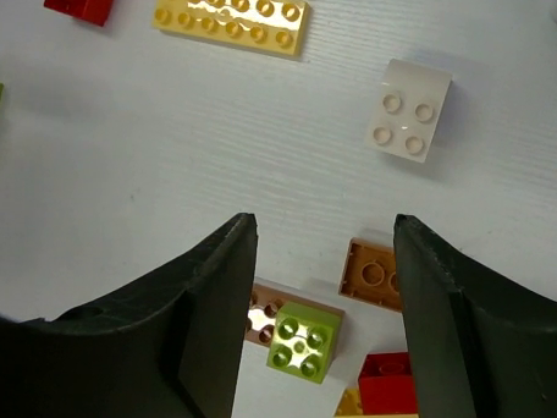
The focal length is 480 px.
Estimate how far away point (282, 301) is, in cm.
27.5
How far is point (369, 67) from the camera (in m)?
0.272
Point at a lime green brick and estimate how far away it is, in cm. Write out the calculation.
Position in the image: (307, 330)
Endpoints: (293, 375), (312, 308)
Apparent span = √((312 - 293)² + (375 - 308)²) = 70 px
Actual span ≈ 3.5 cm
Distance from the camera = focal length · actual span / apparent span = 480 · 3.5 / 70 = 24.0 cm
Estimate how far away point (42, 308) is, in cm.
32.5
